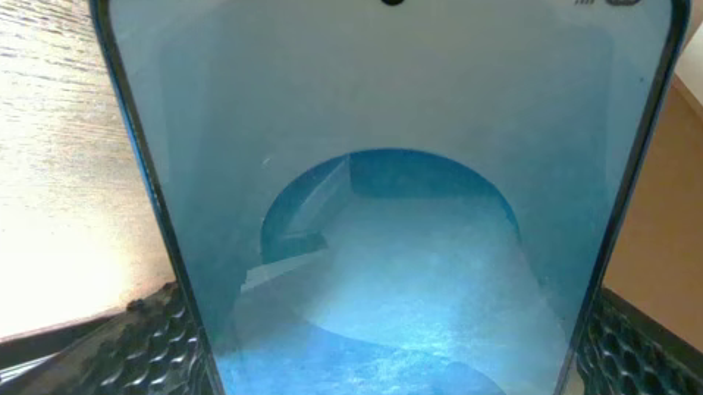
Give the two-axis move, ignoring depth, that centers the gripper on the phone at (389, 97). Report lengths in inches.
left by 0.0 inches, up by 1.9 inches
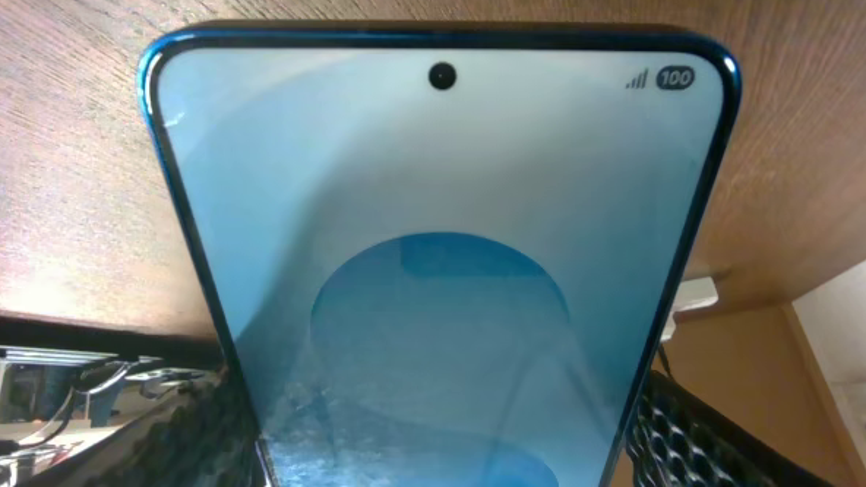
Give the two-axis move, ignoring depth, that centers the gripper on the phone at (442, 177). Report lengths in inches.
left by 0.0 inches, up by 1.9 inches
